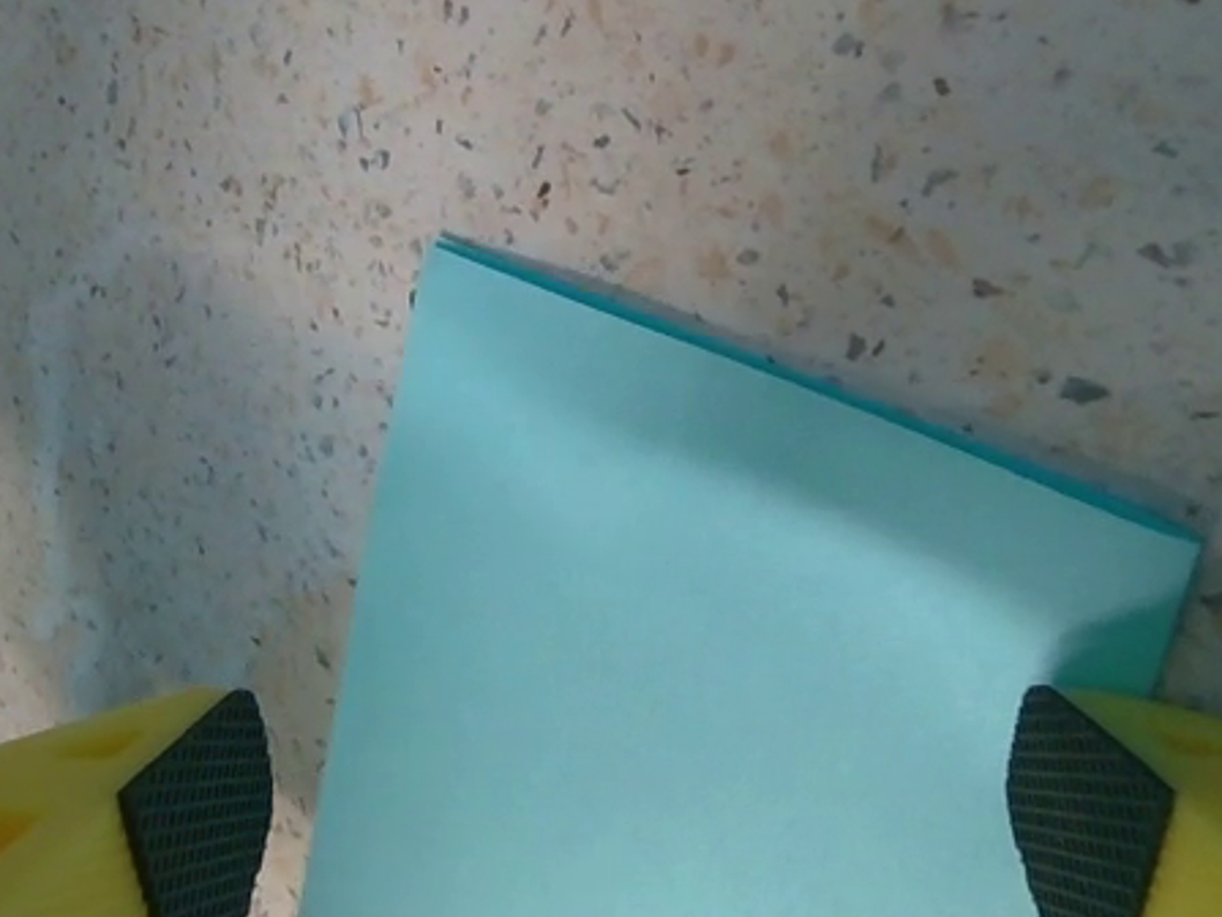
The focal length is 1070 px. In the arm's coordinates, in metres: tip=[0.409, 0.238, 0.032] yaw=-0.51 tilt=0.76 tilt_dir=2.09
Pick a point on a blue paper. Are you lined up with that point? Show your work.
Blue paper: pixel (705, 629)
Going straight down, the gripper lands at: (786, 660)
Gap right in the image ≈ -0.010 m
Gap up in the image ≈ 0.001 m
Image right, in the arm's axes = (cos(yaw), sin(yaw)) = (cos(-0.51), sin(-0.51)) = (0.873, -0.488)
Image up, in the arm's axes = (-sin(yaw), cos(yaw)) = (0.488, 0.873)
Move = gap right * image right + gap up * image up = -0.010 * (0.873, -0.488) + 0.001 * (0.488, 0.873) = (-0.008, 0.006) m
Target = tip + move = (0.409, 0.238) + (-0.008, 0.006) = (0.401, 0.244) m
Length of the move = sqrt((-0.008)^2 + 0.006^2) = 0.010 m
Lined up (within 0.02 m)? 0.010 < 0.02, so yes
